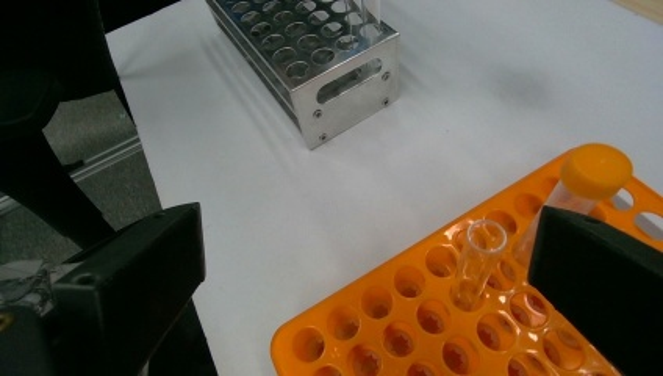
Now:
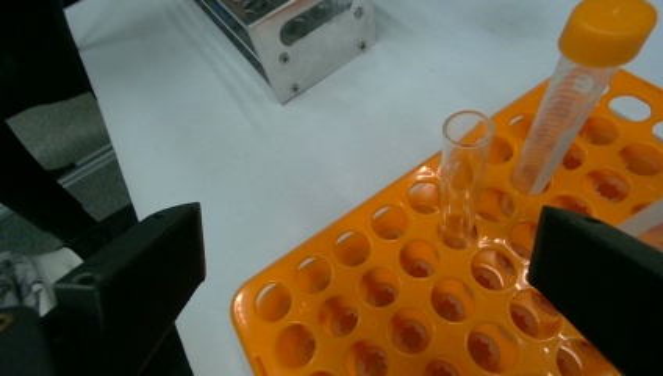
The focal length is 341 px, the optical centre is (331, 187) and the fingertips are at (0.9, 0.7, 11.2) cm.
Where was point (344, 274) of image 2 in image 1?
[370, 326]
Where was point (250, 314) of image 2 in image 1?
[288, 354]
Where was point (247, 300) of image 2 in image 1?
[286, 341]
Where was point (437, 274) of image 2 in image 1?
[448, 332]
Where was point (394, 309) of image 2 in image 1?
[412, 360]
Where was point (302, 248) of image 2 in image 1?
[334, 298]
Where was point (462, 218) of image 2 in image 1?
[471, 286]
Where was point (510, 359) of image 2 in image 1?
out of view
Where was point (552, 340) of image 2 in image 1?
out of view
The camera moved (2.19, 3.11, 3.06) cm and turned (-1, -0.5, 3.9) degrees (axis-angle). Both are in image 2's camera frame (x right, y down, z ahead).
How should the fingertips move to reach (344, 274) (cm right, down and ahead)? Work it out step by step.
Same point in image 1: (370, 326)
Lens distortion: small
Without the rotation = (370, 326) rotated by (1, 0.5, -3.9) degrees = (382, 316)
Disparity in y = 316 - 274 = 42 px
Pixels from centre = 316 - 187 = 129 px
Depth = (focal length × move down - pixels from centre × move ahead) / disparity = (341 × 3.11 - 129 × 3.06) / 42 = (1060.51 - 394.74) / 42 = 665.77 / 42 = 15.9 cm
Right of the camera = (x - centre x) × depth / focal length = (344 - 331) × 15.9 / 341 = 0.6 cm
Down from the camera = (y - centre y) × depth / focal length = (274 - 187) × 15.9 / 341 = 4.1 cm
Offset = (right, down, depth) - fingertips = (0.6, 4.1, 15.9) - (0.9, 0.7, 11.2) = (-0.3, 3.4, 4.7) cm
Between the fingers? no
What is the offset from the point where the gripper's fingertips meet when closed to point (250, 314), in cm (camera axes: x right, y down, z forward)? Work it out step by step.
Same point in image 1: (288, 354)
Lens distortion: small
Without the rotation = (288, 354) rotated by (1, 0.5, -3.9) degrees = (303, 349)
Disparity in x = 303 - 250 = 53 px
Pixels from centre = 303 - 331 = -28 px
Depth = (focal length × move right - pixels from centre × move ahead) / disparity = (341 × 2.19 - (-28) × 3.06) / 53 = (746.79 - (-85.68)) / 53 = 832.47 / 53 = 15.7 cm
Right of the camera = (x - centre x) × depth / focal length = (250 - 331) × 15.7 / 341 = -3.7 cm
Down from the camera = (y - centre y) × depth / focal length = (314 - 187) × 15.7 / 341 = 5.8 cm
Offset = (right, down, depth) - fingertips = (-3.7, 5.8, 15.7) - (0.9, 0.7, 11.2) = (-4.6, 5.1, 4.5) cm
Between the fingers? no
